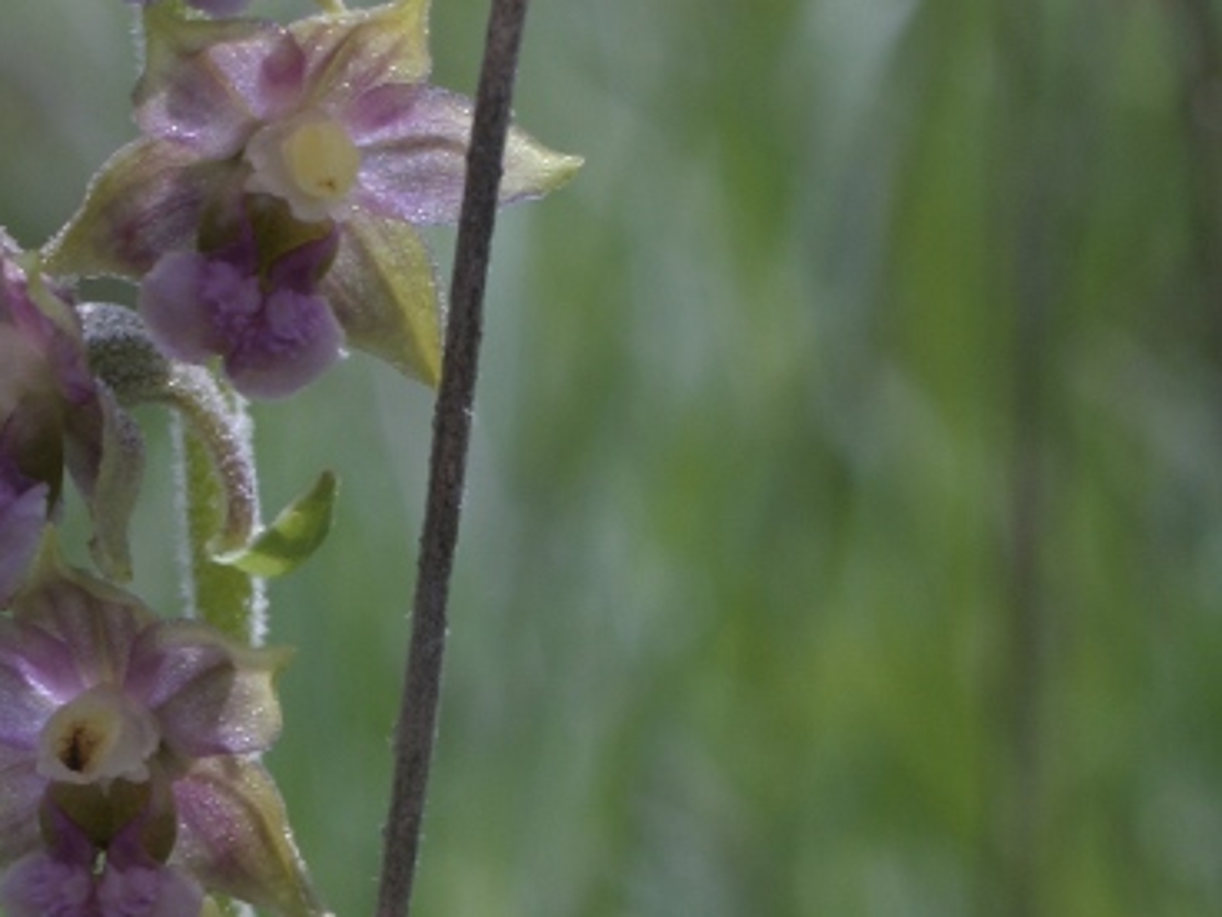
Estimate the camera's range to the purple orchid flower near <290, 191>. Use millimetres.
171 mm.
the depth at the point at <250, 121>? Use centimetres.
17.3 cm.
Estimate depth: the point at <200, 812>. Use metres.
0.176 m.
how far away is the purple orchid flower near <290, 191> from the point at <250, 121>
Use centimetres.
0.4 cm.
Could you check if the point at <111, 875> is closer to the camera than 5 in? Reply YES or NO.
NO.
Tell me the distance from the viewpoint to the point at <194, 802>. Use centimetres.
17.5 cm.
